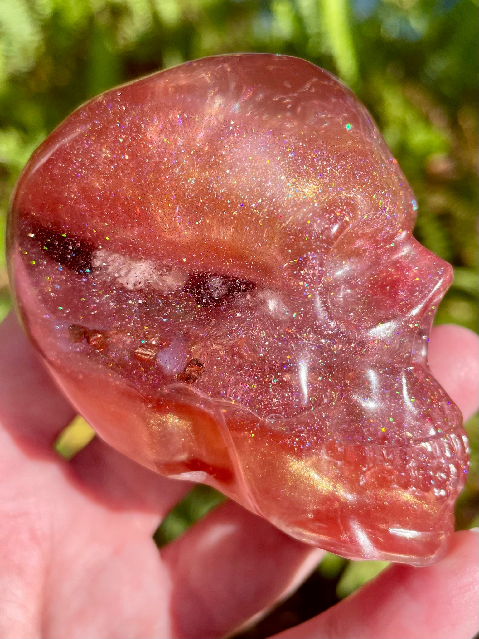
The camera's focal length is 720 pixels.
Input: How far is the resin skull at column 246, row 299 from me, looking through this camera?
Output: approx. 10.9 centimeters
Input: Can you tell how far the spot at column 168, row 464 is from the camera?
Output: approx. 11.3 centimeters
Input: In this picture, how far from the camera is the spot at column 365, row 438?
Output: approx. 10.7 centimeters
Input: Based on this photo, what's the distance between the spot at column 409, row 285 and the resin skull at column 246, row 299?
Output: approx. 2.6 centimeters
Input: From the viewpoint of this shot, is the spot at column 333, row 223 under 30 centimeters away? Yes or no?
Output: yes
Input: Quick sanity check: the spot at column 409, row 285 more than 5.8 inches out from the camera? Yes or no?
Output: no
